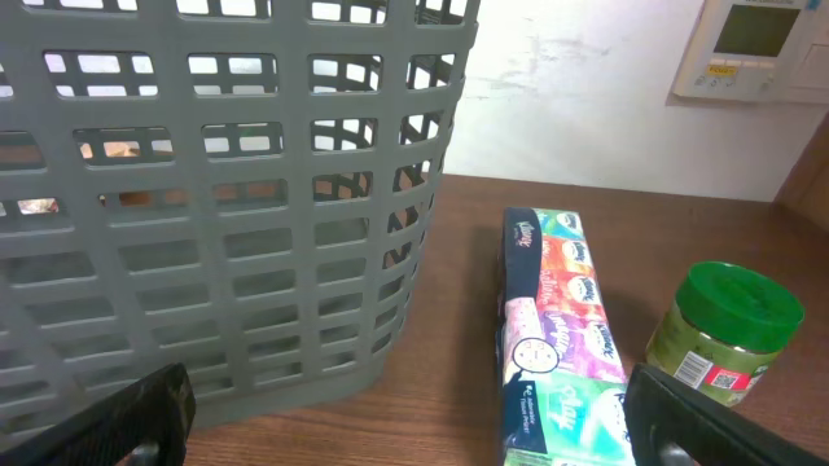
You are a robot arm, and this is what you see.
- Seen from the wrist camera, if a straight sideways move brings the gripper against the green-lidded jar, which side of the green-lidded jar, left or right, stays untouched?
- right
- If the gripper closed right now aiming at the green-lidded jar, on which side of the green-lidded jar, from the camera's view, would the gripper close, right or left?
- left
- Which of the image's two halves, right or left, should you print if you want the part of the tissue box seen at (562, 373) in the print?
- right
